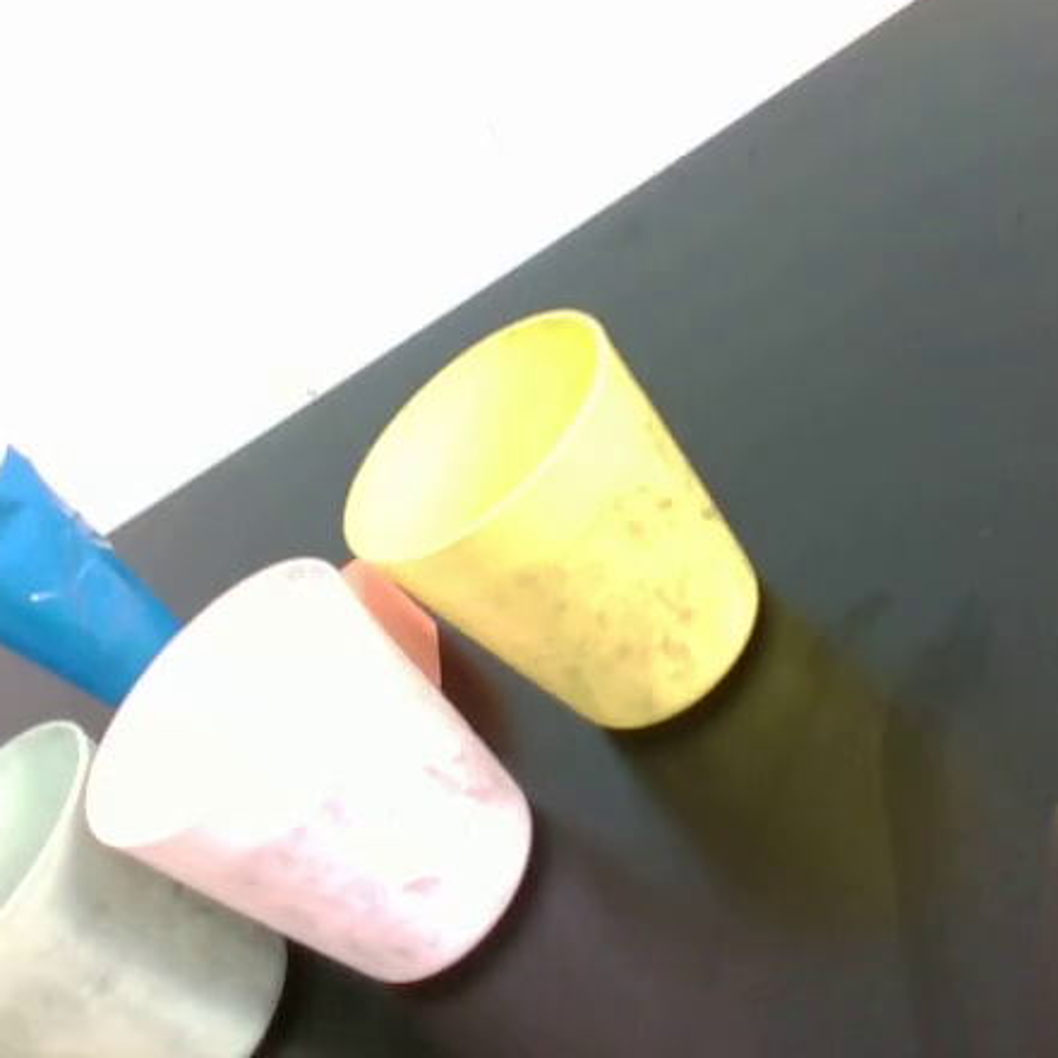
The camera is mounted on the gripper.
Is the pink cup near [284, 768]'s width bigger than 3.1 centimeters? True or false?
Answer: true
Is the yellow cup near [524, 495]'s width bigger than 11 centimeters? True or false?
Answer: false
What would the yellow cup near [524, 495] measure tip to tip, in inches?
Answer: 4.0
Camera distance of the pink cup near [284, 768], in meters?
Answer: 0.286
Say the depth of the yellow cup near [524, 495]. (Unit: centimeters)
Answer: 29.1
